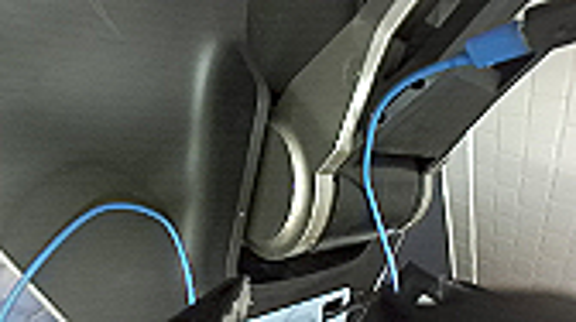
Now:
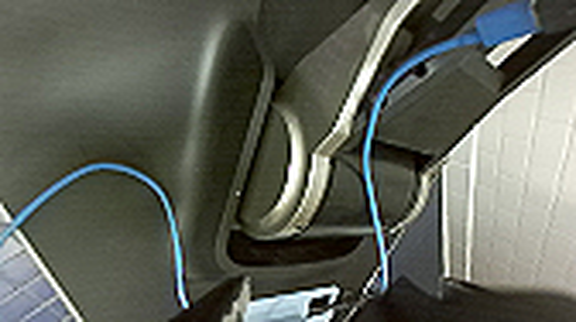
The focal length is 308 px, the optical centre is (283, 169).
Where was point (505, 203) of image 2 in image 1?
[506, 180]
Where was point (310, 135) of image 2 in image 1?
[311, 154]
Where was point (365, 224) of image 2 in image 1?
[370, 230]
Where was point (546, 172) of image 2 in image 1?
[544, 147]
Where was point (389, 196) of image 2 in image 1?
[393, 203]
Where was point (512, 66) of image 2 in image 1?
[507, 68]
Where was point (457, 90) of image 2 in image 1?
[455, 96]
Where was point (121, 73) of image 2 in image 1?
[115, 110]
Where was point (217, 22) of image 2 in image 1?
[206, 41]
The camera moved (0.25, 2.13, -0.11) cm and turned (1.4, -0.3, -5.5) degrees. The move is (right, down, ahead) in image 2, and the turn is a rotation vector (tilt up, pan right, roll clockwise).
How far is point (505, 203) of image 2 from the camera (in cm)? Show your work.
In image 1: (506, 180)
Lens distortion: small
Corrected for the turn = (506, 180) rotated by (-1.4, 0.3, 5.5) degrees = (506, 209)
Disparity in y = 209 - 203 = 6 px, too small to triangulate
Estimated depth ≈ 108.1 cm
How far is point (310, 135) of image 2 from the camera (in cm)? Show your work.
In image 1: (311, 154)
Lens distortion: small
Corrected for the turn = (311, 154) rotated by (-1.4, 0.3, 5.5) degrees = (314, 164)
Disparity in y = 164 - 135 = 29 px
Pixels from centre = 164 - 169 = -5 px
Depth = (focal length * move down - pixels from centre * move ahead) / disparity = (308 * 2.13 - (-5) * (-0.11)) / 29 = (656.04 - 0.55) / 29 = 655.49 / 29 = 22.6 cm
